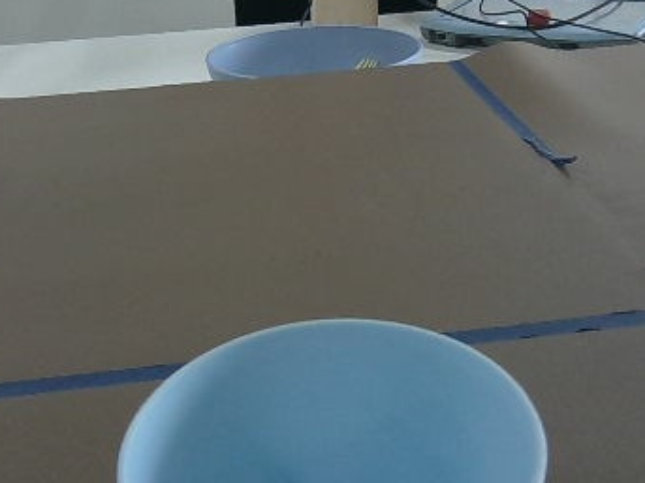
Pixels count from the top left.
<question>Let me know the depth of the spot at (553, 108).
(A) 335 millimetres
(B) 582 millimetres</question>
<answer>(B) 582 millimetres</answer>
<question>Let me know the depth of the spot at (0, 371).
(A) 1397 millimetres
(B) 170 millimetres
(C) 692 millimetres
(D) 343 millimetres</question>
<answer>(D) 343 millimetres</answer>
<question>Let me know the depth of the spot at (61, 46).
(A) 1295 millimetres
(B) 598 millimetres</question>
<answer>(A) 1295 millimetres</answer>
